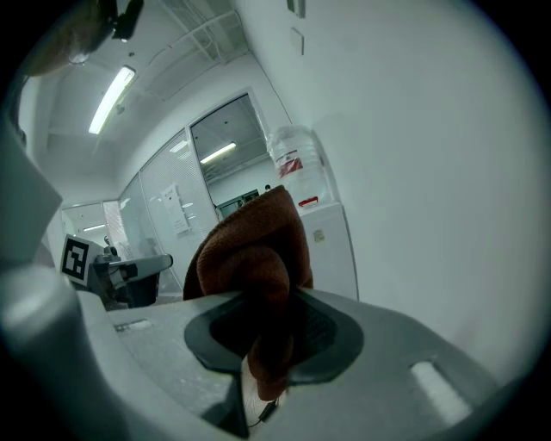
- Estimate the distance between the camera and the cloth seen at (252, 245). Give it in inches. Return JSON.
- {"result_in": 3.8}
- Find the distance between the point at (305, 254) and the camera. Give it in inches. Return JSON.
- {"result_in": 4.2}
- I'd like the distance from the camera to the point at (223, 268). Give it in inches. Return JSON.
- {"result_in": 3.5}
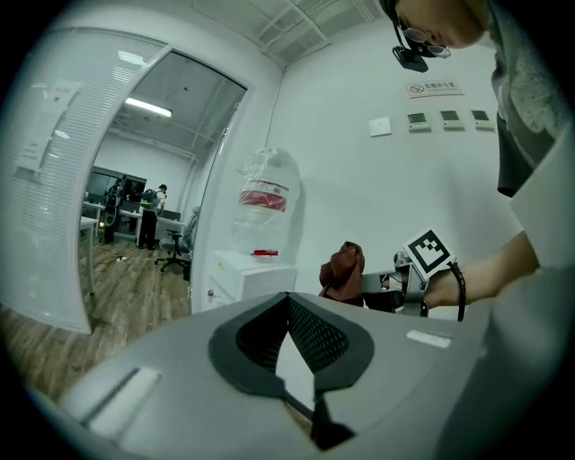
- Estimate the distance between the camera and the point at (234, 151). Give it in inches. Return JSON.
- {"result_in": 38.1}
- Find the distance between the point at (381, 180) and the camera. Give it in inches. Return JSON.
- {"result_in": 16.1}
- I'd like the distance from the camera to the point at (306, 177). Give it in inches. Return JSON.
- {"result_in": 25.4}
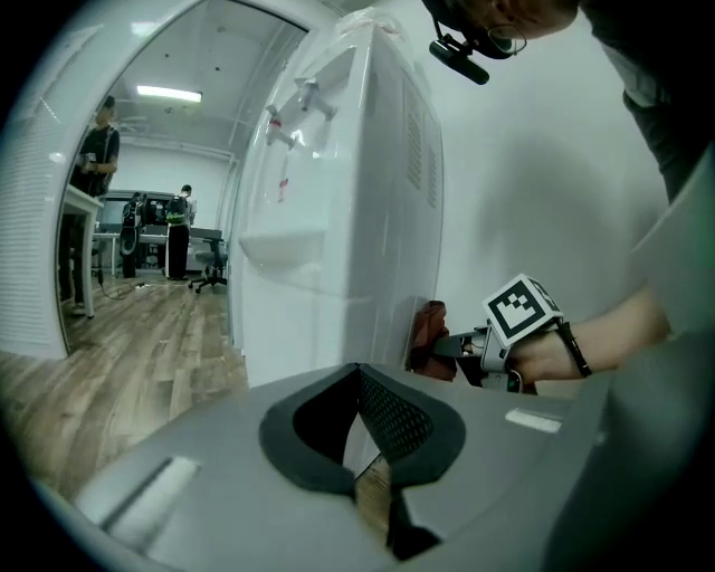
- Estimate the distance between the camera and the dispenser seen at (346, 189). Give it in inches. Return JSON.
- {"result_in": 5.0}
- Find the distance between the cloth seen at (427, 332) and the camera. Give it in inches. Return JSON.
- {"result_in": 9.2}
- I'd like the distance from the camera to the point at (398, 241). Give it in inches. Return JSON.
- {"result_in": 7.4}
